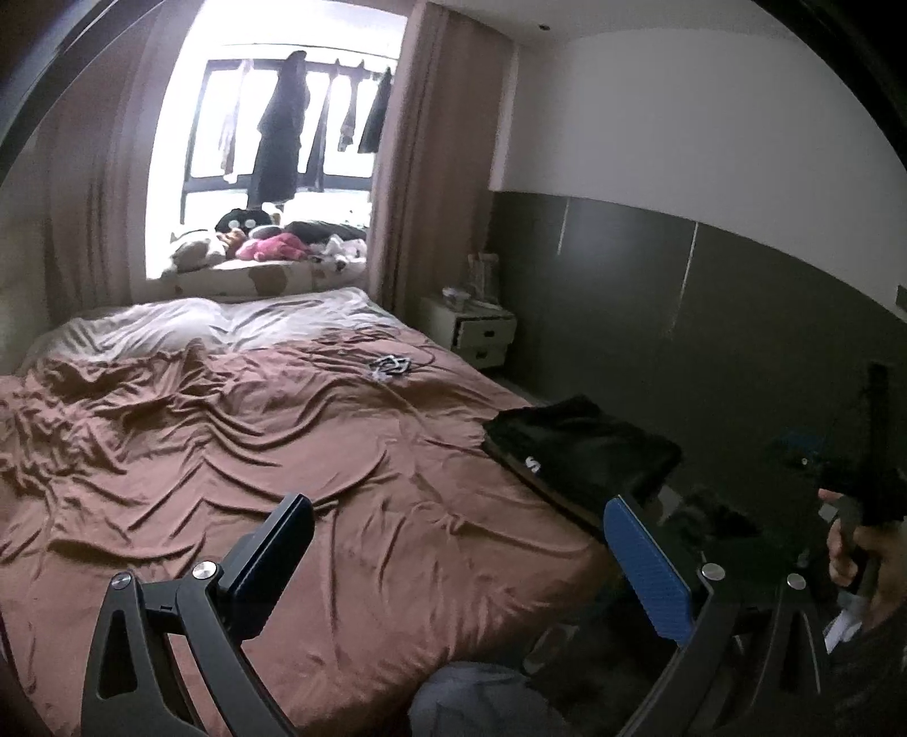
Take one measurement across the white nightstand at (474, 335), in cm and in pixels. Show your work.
Real size ≈ 52.5 cm
Edge pixels: (418, 325), (510, 342)
Size in pixels = sqrt((510 - 418)^2 + (342 - 325)^2) = 94 px
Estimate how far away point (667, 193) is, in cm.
108.2
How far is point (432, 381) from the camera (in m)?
0.89
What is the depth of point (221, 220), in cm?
153.0
